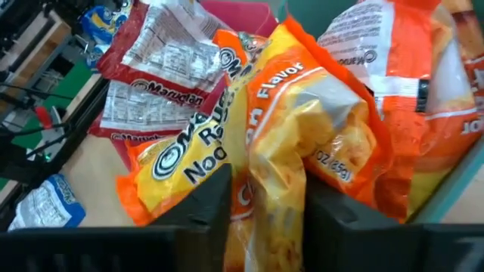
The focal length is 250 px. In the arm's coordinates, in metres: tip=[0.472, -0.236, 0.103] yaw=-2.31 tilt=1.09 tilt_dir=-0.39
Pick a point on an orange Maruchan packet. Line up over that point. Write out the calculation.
Orange Maruchan packet: pixel (306, 104)
Spot straight below the gripper: (264, 178)
Gap right in the picture ≈ 0.031 m
Gap up in the picture ≈ 0.005 m
Picture right, in the arm's axes = (cos(yaw), sin(yaw)) = (cos(-2.31), sin(-2.31)) = (-0.674, -0.739)
Picture up, in the arm's axes = (-sin(yaw), cos(yaw)) = (0.739, -0.674)
Move = gap right × picture right + gap up × picture up = 0.031 × (-0.674, -0.739) + 0.005 × (0.739, -0.674) = (-0.017, -0.026) m
Target = tip + move = (0.472, -0.236) + (-0.017, -0.026) = (0.455, -0.262) m
Length of the move = √((-0.017)² + (-0.026)²) = 0.031 m
Lined up before the move (within 0.02 m)? 0.031 ≥ 0.02, so no
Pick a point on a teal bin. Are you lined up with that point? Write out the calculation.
Teal bin: pixel (313, 12)
Spot straight below the gripper: (264, 178)
Gap right in the picture ≈ 0.038 m
Gap up in the picture ≈ 0.128 m
Picture right, in the arm's axes = (cos(yaw), sin(yaw)) = (cos(-2.31), sin(-2.31)) = (-0.674, -0.739)
Picture up, in the arm's axes = (-sin(yaw), cos(yaw)) = (0.739, -0.674)
Move = gap right × picture right + gap up × picture up = 0.038 × (-0.674, -0.739) + 0.128 × (0.739, -0.674) = (0.069, -0.114) m
Target = tip + move = (0.472, -0.236) + (0.069, -0.114) = (0.541, -0.350) m
Length of the move = √(0.069² + (-0.114)²) = 0.133 m
Lined up (within 0.02 m)? 0.133 ≥ 0.02, so no
